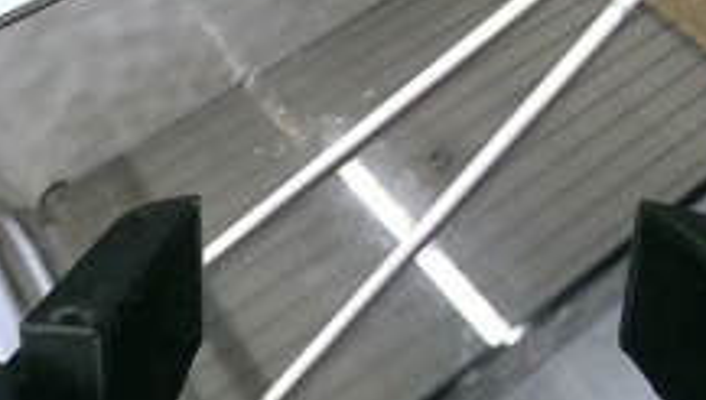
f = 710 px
Q1. What is the direct line distance between the surface at (366, 118) and the white chopsticks at (450, 200)?
[A] 0.03 m
[B] 0.05 m
A1. B

Q2. Is the surface at (489, 92) farther from the camera than the surface at (164, 21), or is it the other way around?
[A] the surface at (489, 92)
[B] the surface at (164, 21)
A2. A

Q3. Which is farther from the spot the photo was taken from, the white chopsticks at (450, 200) or the surface at (34, 14)?
[A] the white chopsticks at (450, 200)
[B] the surface at (34, 14)
A3. A

Q4. Along the viewing direction, how far away is the surface at (366, 118)?
[A] 0.03 m
[B] 0.06 m
[C] 0.13 m
[D] 0.26 m
A4. D

Q5. the depth at the surface at (460, 281)?
[A] 0.23 m
[B] 0.14 m
A5. A

